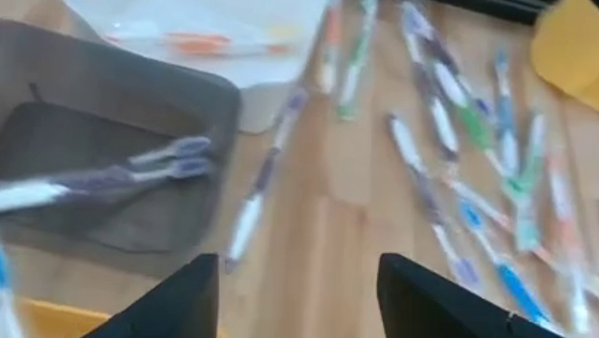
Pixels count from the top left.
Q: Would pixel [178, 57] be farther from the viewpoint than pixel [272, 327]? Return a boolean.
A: true
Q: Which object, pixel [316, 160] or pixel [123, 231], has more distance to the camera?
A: pixel [316, 160]
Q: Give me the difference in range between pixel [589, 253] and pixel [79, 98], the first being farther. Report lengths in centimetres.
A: 6.8
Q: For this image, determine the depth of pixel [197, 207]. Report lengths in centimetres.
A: 37.2
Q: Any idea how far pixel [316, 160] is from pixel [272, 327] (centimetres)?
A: 15.3
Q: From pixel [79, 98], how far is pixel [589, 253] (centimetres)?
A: 47.4
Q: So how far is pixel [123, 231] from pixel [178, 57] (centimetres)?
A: 17.6
